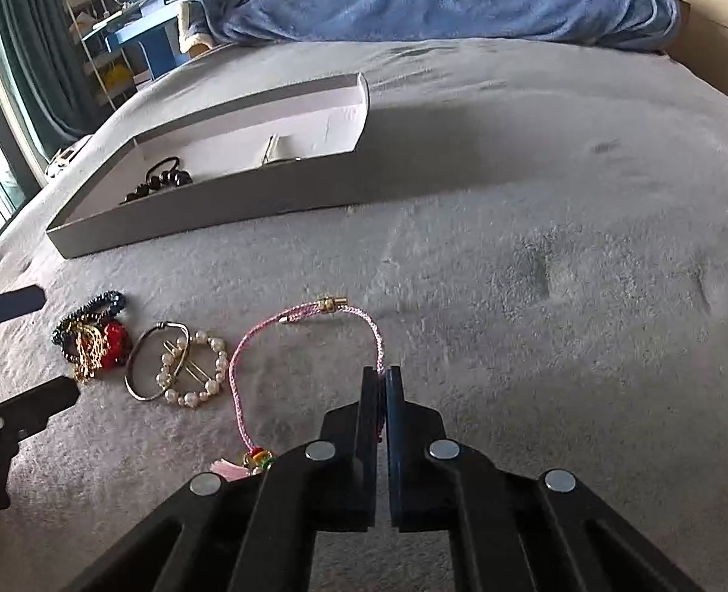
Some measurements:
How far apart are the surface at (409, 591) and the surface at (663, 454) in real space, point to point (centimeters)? 11
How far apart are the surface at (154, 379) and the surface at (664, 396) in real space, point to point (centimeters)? 23
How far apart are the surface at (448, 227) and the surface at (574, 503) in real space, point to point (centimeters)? 16
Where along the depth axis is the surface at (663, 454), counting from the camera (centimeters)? 10
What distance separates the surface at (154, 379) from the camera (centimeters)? 16
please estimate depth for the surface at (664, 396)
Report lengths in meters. 0.11
